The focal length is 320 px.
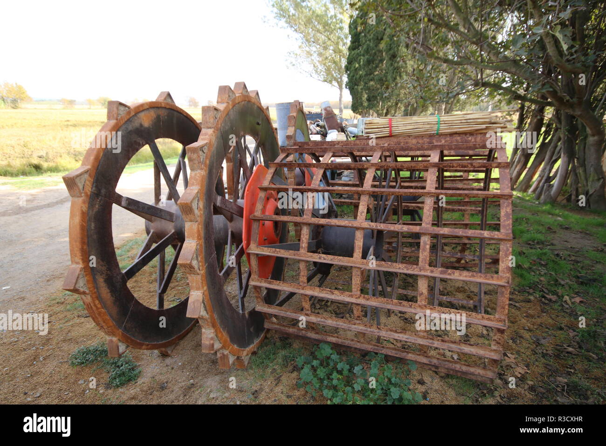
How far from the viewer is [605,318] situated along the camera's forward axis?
416 cm

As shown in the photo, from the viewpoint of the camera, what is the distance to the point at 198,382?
3328mm

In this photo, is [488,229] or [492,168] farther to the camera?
[488,229]

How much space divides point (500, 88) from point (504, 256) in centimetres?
632

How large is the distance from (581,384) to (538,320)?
3.74 ft

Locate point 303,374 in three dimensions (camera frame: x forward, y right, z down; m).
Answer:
(3.20, 0.01, 1.51)

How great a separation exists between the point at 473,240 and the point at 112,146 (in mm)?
5919

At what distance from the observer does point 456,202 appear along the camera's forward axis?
5.60 metres

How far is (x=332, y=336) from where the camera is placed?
3354 millimetres

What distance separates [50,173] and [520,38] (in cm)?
1820

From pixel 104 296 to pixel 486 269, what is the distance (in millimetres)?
5560

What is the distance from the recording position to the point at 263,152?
4484 mm

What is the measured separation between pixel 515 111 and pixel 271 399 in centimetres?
642

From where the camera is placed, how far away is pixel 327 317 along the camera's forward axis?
10.5 feet

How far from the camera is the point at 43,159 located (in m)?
16.0

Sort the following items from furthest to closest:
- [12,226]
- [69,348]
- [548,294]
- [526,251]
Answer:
1. [12,226]
2. [526,251]
3. [548,294]
4. [69,348]

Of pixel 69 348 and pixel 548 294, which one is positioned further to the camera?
pixel 548 294

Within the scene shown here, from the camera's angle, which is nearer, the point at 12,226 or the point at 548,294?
the point at 548,294

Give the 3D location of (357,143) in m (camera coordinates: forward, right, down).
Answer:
(3.82, 0.65, -0.95)

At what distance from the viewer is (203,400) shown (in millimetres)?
3105

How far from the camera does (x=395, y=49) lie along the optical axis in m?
16.0

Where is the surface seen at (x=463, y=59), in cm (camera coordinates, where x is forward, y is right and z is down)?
(658, 330, -335)

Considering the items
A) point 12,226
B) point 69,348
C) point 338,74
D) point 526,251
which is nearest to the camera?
point 69,348
